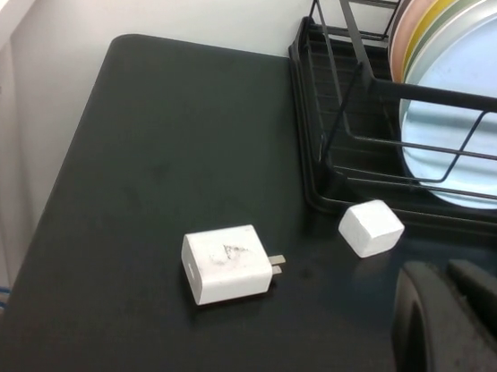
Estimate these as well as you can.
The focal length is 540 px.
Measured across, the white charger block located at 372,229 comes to 4 cm.
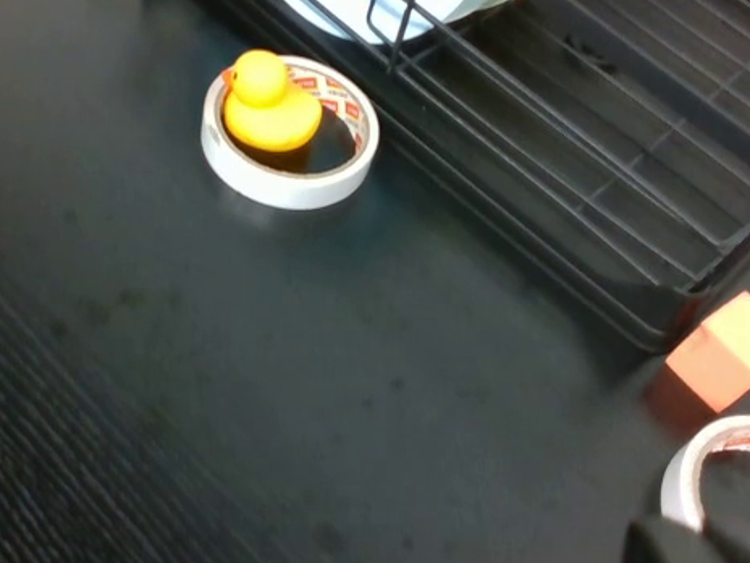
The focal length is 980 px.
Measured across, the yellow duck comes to 5 cm.
